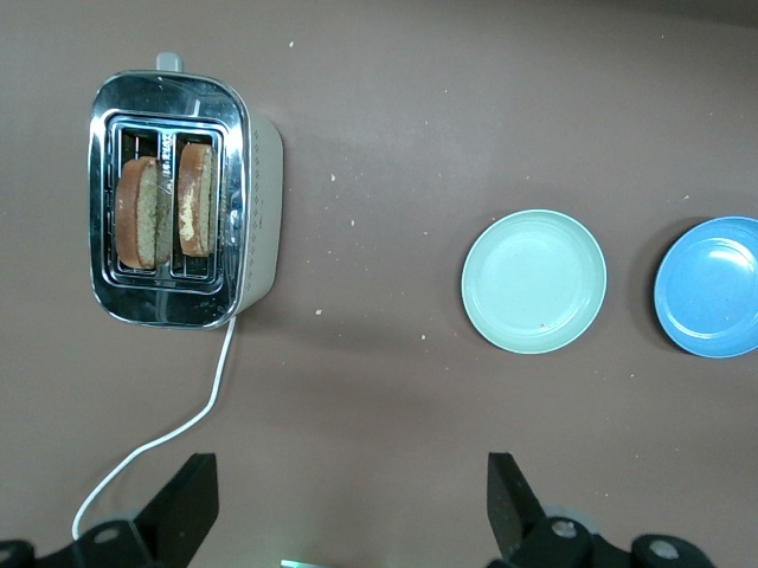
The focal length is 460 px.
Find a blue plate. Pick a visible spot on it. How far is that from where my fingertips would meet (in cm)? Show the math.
Where the fingertips would meet: pixel (354, 462), depth ~ 16.4 cm
Blue plate: pixel (713, 288), depth ~ 63.5 cm
Ahead = object depth - fingertip depth = 63.5 - 16.4 = 47.1 cm
Right of the fingertips ~ 47.2 cm
Down from the fingertips ~ -6.4 cm
Distance = sqrt(ahead**2 + right**2 + down**2) = sqrt(47.1**2 + 47.2**2 + (-6.4)**2) = 67.0 cm
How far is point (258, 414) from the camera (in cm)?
66.4
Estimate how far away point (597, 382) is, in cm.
66.3
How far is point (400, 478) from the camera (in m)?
0.682
